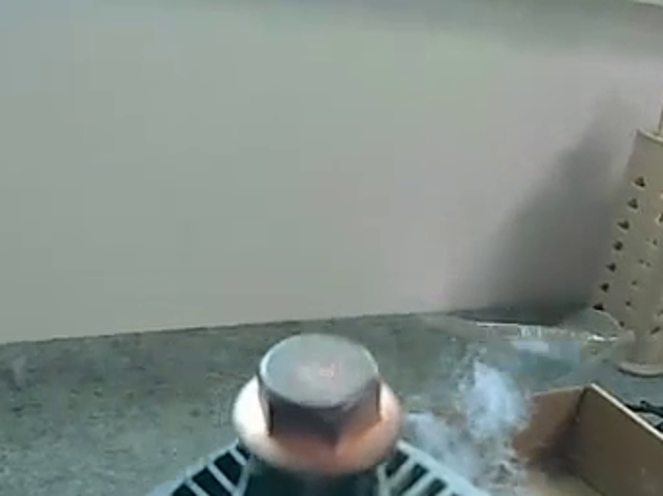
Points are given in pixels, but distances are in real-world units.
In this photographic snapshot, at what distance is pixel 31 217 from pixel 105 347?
0.088 m

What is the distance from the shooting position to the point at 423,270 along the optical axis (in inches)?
24.72

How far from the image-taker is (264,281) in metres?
0.566

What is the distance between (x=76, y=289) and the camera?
50.6 centimetres

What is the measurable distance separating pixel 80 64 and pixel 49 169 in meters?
0.058

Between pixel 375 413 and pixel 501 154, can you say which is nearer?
pixel 375 413

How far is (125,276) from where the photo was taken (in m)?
0.517

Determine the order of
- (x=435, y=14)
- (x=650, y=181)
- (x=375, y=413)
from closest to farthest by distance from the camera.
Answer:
(x=375, y=413), (x=435, y=14), (x=650, y=181)

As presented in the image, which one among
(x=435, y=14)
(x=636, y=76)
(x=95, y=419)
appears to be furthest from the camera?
(x=636, y=76)

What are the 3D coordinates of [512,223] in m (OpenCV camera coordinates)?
(0.135, -0.018, 0.652)

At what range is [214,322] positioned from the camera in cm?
56.0

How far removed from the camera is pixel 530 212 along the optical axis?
2.151 ft

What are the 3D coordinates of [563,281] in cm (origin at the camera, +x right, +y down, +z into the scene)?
(18.7, 2.8, 70.5)

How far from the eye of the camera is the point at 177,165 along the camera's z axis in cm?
50.5

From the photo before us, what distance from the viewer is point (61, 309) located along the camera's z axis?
1.659 feet

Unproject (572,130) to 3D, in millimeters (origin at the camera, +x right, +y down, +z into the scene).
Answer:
(175, -85, 641)

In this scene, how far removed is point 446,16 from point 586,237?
0.781 ft

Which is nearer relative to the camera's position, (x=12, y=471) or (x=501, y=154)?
(x=12, y=471)

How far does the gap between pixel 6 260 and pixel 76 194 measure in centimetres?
5.2

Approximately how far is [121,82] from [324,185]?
0.146 meters

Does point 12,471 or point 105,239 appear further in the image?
point 105,239

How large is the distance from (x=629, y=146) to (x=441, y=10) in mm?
217

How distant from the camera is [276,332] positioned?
1.874ft
